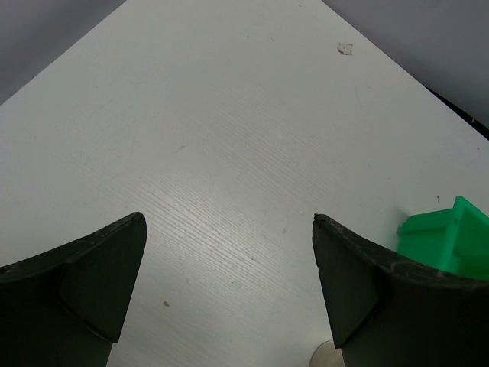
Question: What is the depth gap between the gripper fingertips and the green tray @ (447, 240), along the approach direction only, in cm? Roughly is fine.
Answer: 8 cm

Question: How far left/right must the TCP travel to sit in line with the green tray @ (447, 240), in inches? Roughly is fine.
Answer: 9 in to the right

